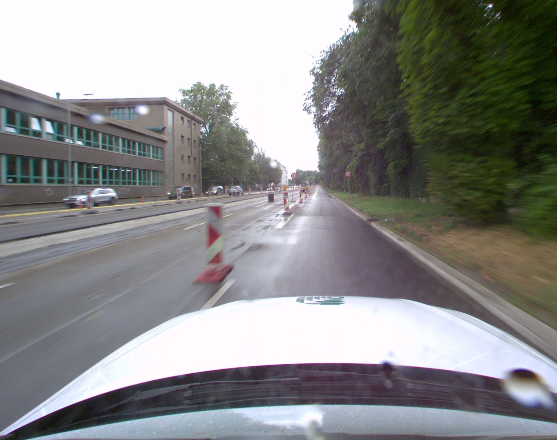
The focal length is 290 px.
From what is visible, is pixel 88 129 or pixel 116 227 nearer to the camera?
pixel 116 227

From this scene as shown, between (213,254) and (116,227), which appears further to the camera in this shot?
(116,227)

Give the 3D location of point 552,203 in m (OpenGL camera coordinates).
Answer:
(4.91, 0.25, -4.67)

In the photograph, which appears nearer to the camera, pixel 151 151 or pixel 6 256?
pixel 6 256

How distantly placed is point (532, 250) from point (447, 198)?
274cm

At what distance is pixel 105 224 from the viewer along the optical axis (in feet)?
43.1

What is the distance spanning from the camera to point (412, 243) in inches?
262

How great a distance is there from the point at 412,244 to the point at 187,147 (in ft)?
196

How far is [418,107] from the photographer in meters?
7.37

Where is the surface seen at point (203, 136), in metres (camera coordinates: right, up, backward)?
(-18.17, 20.47, -73.88)

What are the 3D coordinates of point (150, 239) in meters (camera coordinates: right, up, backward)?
(-3.50, -0.51, -8.94)

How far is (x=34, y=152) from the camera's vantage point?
29949 mm

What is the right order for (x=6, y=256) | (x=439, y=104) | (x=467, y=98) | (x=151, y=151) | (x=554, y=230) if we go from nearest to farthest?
(x=554, y=230) < (x=467, y=98) < (x=439, y=104) < (x=6, y=256) < (x=151, y=151)

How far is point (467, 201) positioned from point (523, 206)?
1.41 m

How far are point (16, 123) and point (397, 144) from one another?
39.8m

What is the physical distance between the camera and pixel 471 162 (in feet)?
20.6

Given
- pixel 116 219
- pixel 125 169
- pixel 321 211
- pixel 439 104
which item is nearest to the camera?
pixel 439 104

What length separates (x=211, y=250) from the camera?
216 inches

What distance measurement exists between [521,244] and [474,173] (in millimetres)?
1902

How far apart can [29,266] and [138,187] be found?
4272cm

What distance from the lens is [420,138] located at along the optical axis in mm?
7119

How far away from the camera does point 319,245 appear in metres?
7.46

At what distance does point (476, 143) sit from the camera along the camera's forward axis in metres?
6.56
